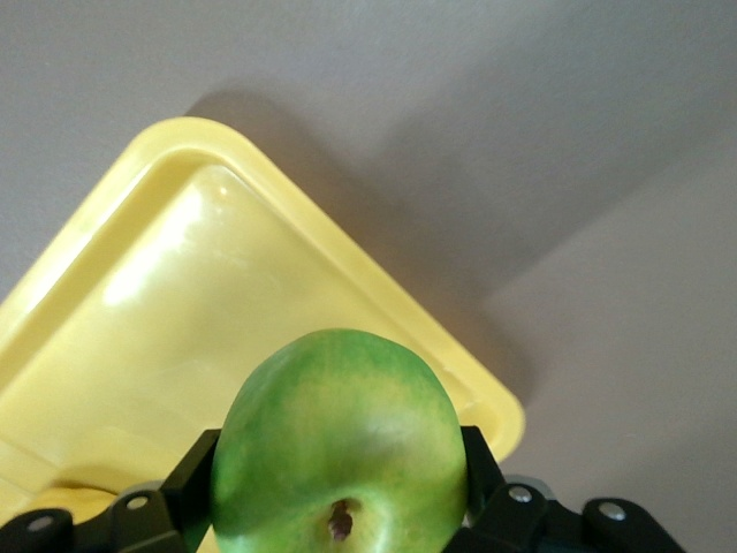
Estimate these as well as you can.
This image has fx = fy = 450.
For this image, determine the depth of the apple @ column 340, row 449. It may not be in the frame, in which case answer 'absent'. 11.3cm
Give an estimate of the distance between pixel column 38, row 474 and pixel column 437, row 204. 32.6cm
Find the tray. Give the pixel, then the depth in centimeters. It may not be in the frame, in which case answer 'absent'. column 232, row 300, 25.0cm
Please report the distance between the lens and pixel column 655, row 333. 26.9cm
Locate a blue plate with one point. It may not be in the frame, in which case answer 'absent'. absent
